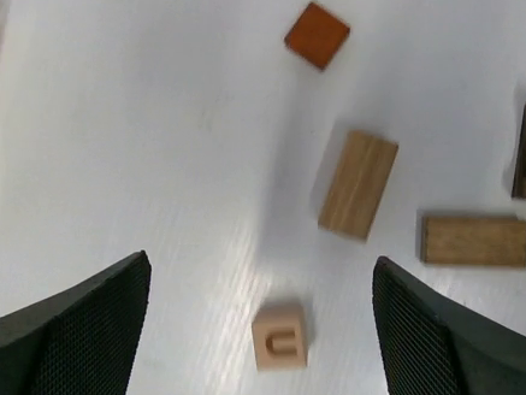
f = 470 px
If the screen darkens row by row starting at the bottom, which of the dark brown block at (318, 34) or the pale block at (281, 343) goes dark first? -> The pale block
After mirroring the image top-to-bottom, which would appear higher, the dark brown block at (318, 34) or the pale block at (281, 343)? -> The pale block
